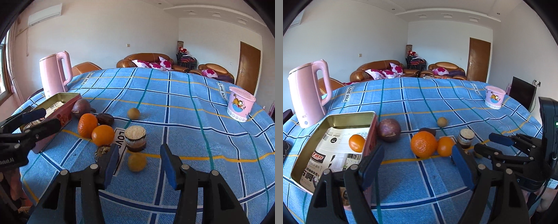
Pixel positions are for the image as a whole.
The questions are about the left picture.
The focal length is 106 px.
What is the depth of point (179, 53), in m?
3.17
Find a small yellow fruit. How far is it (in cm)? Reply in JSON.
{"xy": [137, 162], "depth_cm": 12.9}
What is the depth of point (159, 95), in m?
0.32
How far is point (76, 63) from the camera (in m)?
1.77
